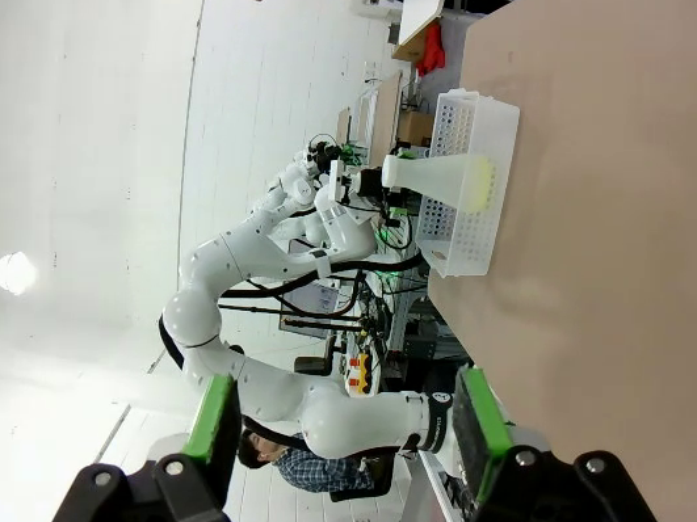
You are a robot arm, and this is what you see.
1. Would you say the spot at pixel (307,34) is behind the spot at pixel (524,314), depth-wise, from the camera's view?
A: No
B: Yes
B
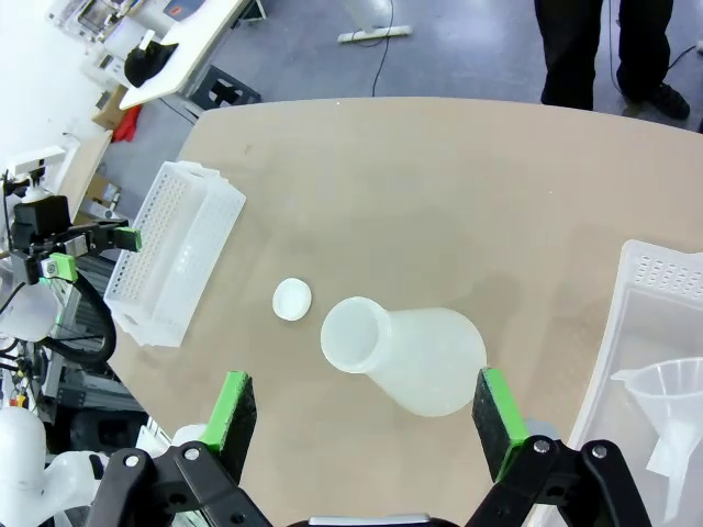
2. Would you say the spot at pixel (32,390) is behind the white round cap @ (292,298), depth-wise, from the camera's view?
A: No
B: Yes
B
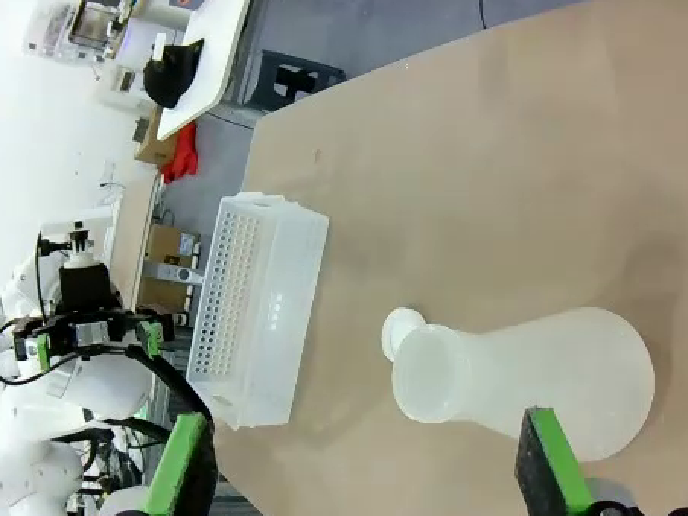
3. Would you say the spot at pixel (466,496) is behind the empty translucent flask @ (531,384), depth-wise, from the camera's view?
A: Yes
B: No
A
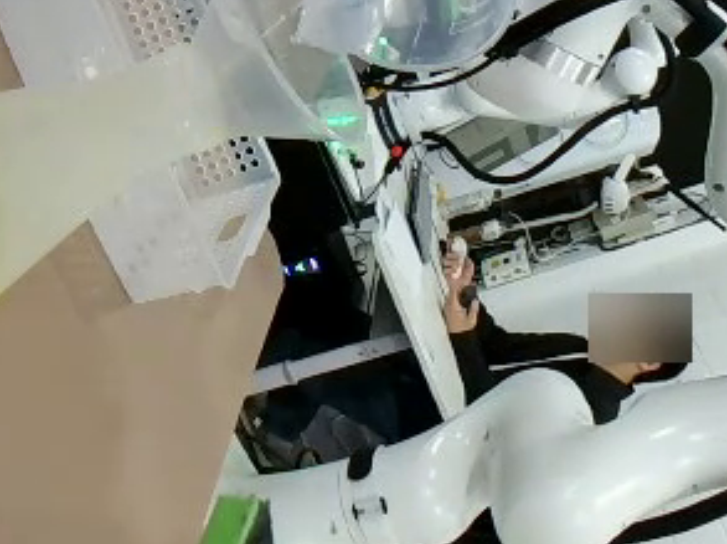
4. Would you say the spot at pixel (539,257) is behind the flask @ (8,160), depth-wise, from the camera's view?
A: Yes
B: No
A
